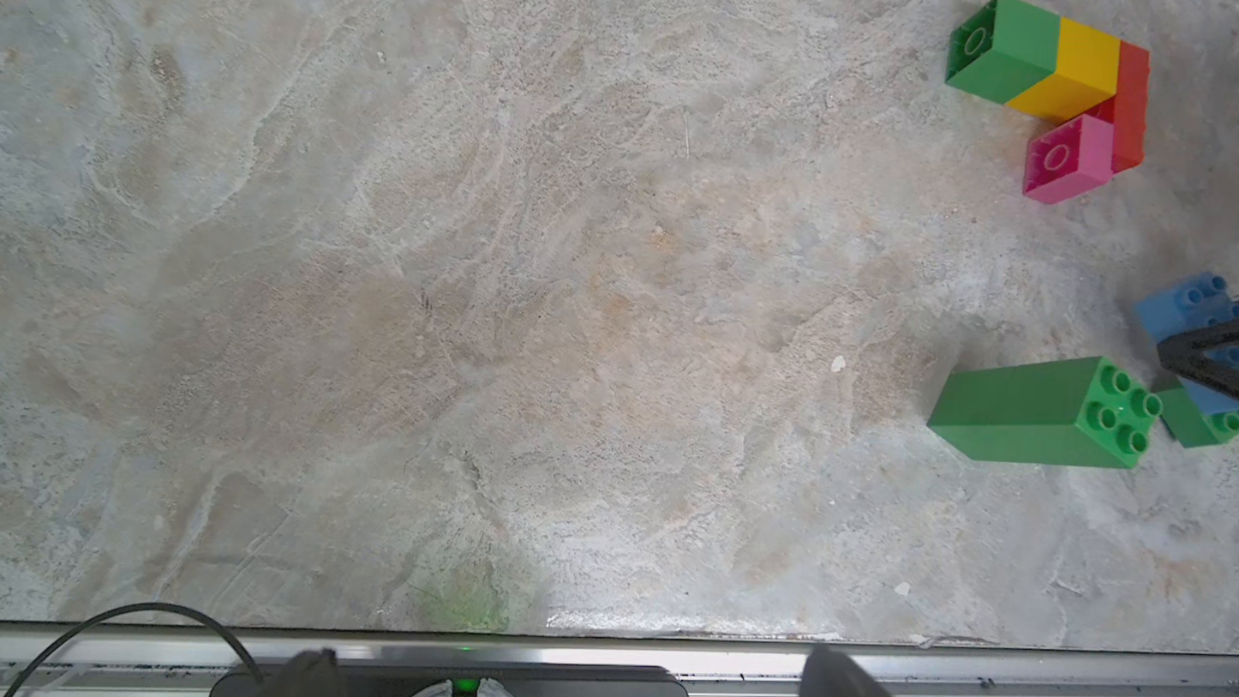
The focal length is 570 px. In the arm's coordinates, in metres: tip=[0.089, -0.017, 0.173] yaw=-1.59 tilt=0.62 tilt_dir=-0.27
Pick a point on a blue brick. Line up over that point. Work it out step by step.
Blue brick: at (1193, 305)
Going straight down, the gripper lands at: (505, 519)
Gap right in the image ≈ 0.359 m
Gap up in the image ≈ 0.098 m
Image right, in the arm's axes = (cos(yaw), sin(yaw)) = (cos(-1.59), sin(-1.59)) = (-0.019, -1.000)
Image up, in the arm's axes = (-sin(yaw), cos(yaw)) = (1.000, -0.019)
Move = gap right × image right + gap up × image up = 0.359 × (-0.019, -1.000) + 0.098 × (1.000, -0.019) = (0.091, -0.361) m
Target = tip + move = (0.089, -0.017) + (0.091, -0.361) = (0.180, -0.378) m
Distance to move = √(0.091² + (-0.361)²) = 0.372 m
Already lined up (within 0.02 m)? 0.372 ≥ 0.02, so no
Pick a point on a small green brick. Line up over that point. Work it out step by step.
Small green brick: at (1199, 430)
Going straight down, the gripper lands at: (505, 519)
Gap right in the image ≈ 0.367 m
Gap up in the image ≈ 0.037 m
Image right, in the arm's axes = (cos(yaw), sin(yaw)) = (cos(-1.59), sin(-1.59)) = (-0.019, -1.000)
Image up, in the arm's axes = (-sin(yaw), cos(yaw)) = (1.000, -0.019)
Move = gap right × image right + gap up × image up = 0.367 × (-0.019, -1.000) + 0.037 × (1.000, -0.019) = (0.030, -0.368) m
Target = tip + move = (0.089, -0.017) + (0.030, -0.368) = (0.119, -0.385) m
Distance to move = √(0.030² + (-0.368)²) = 0.369 m
Already lined up (within 0.02 m)? 0.369 ≥ 0.02, so no
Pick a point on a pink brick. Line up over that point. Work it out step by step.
Pink brick: at (1068, 159)
Going straight down, the gripper lands at: (505, 519)
Gap right in the image ≈ 0.293 m
Gap up in the image ≈ 0.171 m
Image right, in the arm's axes = (cos(yaw), sin(yaw)) = (cos(-1.59), sin(-1.59)) = (-0.019, -1.000)
Image up, in the arm's axes = (-sin(yaw), cos(yaw)) = (1.000, -0.019)
Move = gap right × image right + gap up × image up = 0.293 × (-0.019, -1.000) + 0.171 × (1.000, -0.019) = (0.165, -0.296) m
Target = tip + move = (0.089, -0.017) + (0.165, -0.296) = (0.254, -0.313) m
Distance to move = √(0.165² + (-0.296)²) = 0.339 m
Already lined up (within 0.02 m)? 0.339 ≥ 0.02, so no
